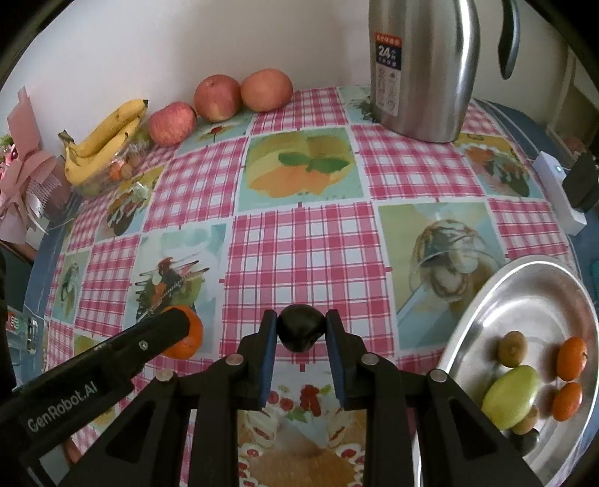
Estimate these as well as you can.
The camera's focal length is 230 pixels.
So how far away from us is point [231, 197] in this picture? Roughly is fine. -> 0.21m
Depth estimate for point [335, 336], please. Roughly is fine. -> 0.10m
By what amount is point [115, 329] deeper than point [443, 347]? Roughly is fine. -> 0.05m
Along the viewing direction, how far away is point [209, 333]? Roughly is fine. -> 0.16m
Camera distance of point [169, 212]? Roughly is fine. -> 0.22m
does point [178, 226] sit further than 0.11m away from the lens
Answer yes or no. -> yes
